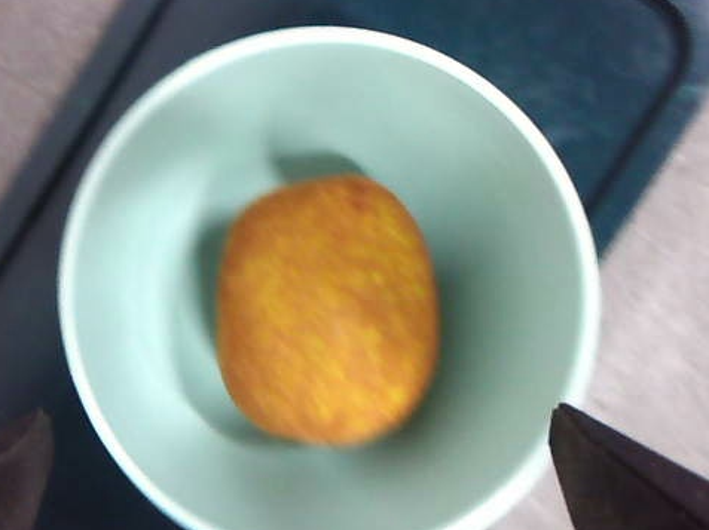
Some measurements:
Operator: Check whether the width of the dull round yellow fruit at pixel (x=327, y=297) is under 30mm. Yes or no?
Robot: No
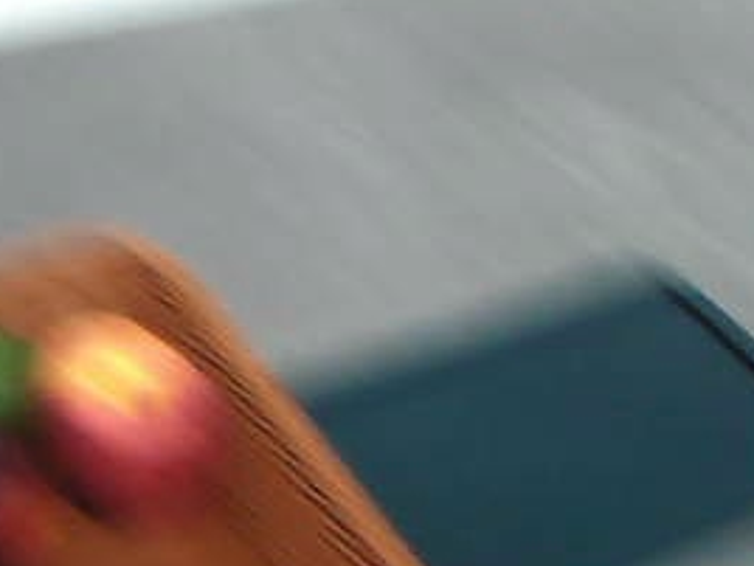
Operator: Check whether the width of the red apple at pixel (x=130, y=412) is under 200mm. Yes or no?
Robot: Yes
